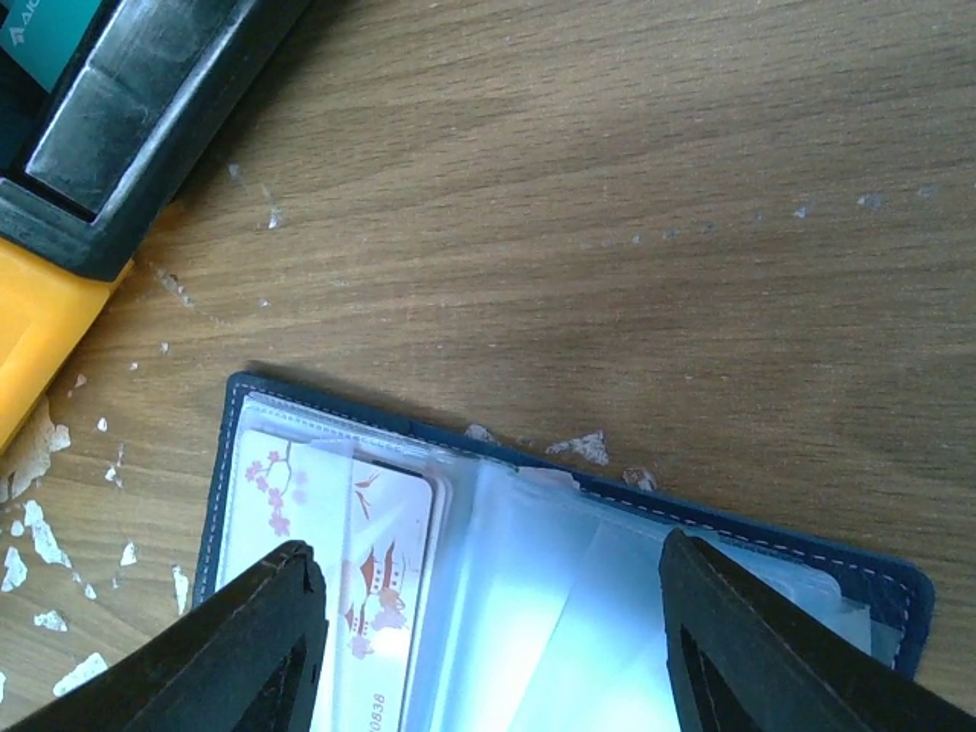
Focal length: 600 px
Horizontally, the gripper falls on this side of the teal card at (41, 31) in the photo: right
Which way the teal card at (41, 31) moves to reach the card holder at (493, 580), left or right in the image: right.
The answer for where the card holder at (493, 580) is vertically in the image relative to the teal card at (41, 31) is down.
